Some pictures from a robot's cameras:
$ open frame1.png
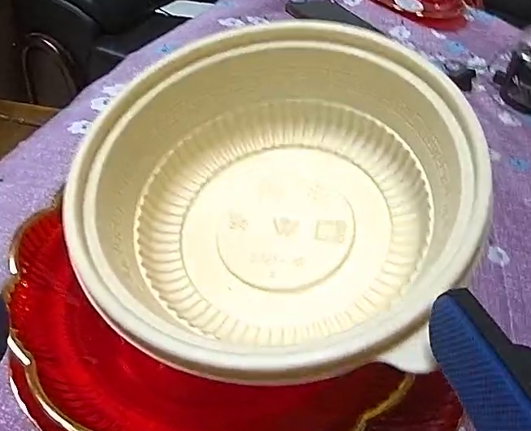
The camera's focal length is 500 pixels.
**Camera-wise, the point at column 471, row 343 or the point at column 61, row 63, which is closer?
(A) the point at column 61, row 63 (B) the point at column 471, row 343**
B

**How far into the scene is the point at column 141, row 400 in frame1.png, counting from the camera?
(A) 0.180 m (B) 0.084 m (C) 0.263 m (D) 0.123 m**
A

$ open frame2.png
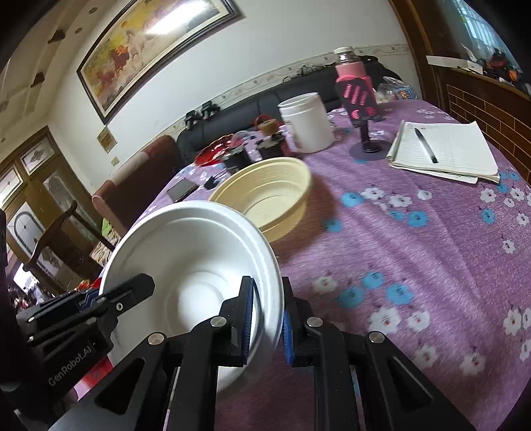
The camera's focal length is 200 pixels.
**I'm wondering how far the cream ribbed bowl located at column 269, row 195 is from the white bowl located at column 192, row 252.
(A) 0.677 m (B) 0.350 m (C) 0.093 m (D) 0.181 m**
D

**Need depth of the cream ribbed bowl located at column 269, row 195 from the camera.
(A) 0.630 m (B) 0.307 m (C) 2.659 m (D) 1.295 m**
B

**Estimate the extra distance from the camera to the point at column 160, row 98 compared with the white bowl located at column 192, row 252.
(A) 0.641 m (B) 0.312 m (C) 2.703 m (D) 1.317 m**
D

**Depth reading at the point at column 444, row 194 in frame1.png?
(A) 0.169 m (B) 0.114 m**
A

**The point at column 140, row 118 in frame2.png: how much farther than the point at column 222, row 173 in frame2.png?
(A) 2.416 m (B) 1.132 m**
B

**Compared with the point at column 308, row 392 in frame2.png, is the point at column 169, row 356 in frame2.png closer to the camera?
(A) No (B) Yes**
B

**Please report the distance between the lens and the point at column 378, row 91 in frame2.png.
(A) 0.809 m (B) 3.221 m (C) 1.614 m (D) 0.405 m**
A

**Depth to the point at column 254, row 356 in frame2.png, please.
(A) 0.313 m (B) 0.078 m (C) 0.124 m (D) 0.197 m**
B

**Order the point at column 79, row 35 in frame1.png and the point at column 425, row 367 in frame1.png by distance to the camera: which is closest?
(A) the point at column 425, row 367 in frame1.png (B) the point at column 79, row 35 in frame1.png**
A

